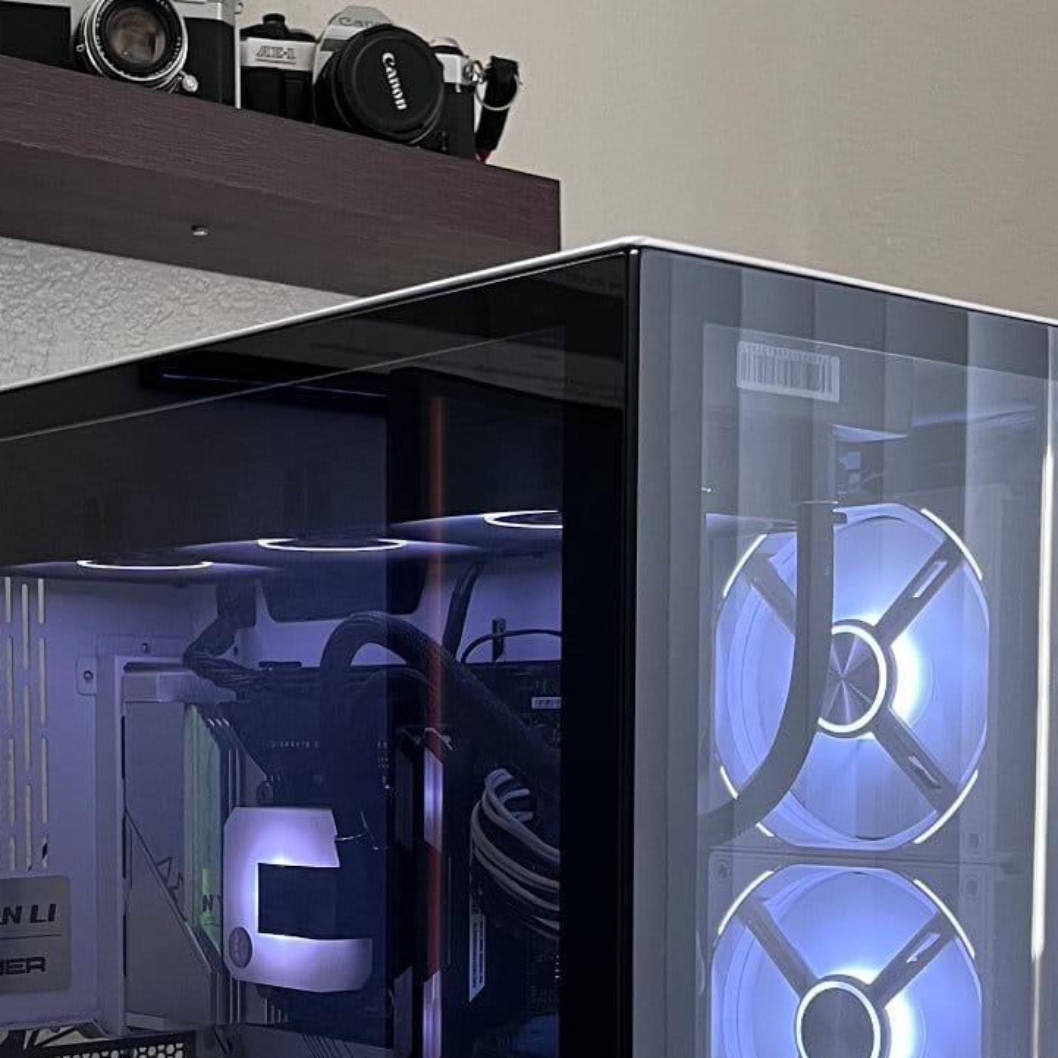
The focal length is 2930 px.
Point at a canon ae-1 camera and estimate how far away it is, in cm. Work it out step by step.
Location: (376, 82)
Endpoints: (238, 53), (508, 106)
Size in the image = sqrt((508 - 238)^2 + (106 - 53)^2) = 275 px
Physical size: about 12.4 cm
Depth = focal length * physical size / size in the image = 2930 * 12.4 / 275 = 132.1 cm
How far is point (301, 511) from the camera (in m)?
0.917
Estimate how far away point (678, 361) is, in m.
0.790
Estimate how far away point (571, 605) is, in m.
0.805
